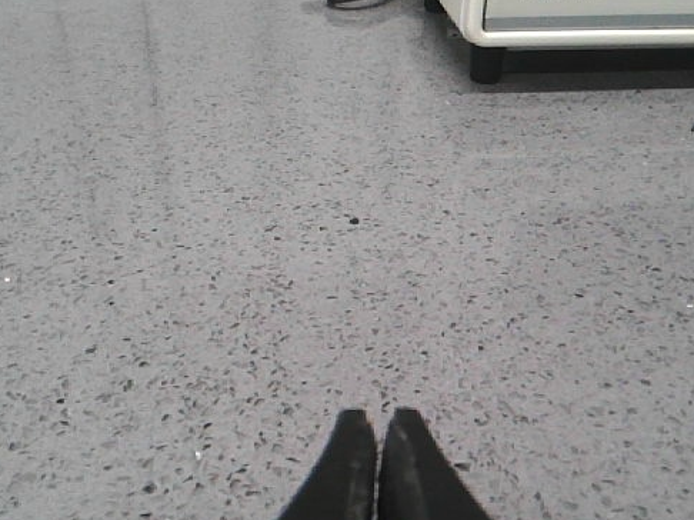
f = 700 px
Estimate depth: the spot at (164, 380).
20 centimetres
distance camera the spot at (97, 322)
22 centimetres
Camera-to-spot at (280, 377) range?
20 centimetres
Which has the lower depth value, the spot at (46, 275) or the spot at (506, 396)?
The spot at (506, 396)
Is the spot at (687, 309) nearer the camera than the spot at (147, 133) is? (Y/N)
Y
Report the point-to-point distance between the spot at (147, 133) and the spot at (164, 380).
17 centimetres
